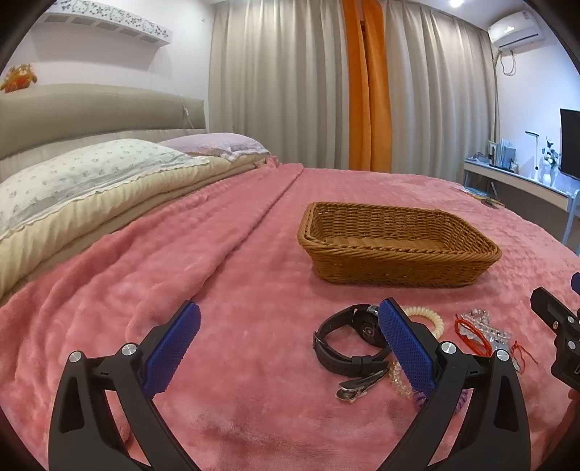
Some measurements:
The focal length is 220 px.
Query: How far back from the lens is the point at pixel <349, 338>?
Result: 7.3 inches
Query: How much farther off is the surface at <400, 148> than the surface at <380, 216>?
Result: 56.5 inches
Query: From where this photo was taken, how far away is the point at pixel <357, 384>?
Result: 5.3 inches
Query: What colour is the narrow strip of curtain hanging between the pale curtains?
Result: The narrow strip of curtain is orange.
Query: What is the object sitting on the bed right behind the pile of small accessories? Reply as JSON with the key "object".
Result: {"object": "basket"}
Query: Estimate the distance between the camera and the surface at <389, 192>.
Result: 29.9 inches
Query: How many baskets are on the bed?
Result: Just one
